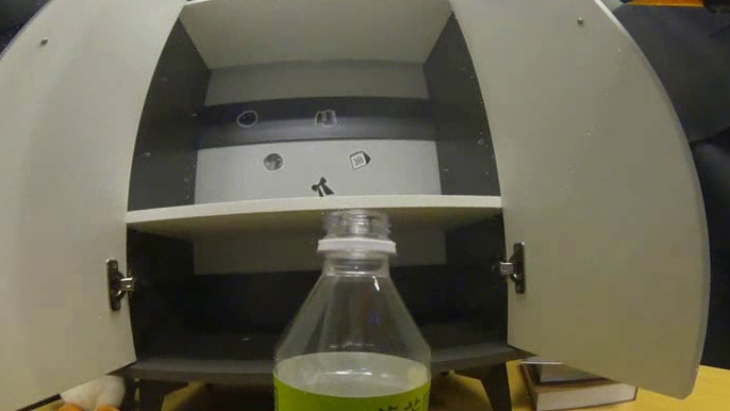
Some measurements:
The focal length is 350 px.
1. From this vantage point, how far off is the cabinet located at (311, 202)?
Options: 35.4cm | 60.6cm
35.4cm
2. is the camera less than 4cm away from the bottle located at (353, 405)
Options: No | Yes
No
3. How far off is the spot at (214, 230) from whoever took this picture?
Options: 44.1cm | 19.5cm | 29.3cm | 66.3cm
44.1cm
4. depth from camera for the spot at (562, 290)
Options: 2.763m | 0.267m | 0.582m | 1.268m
0.267m
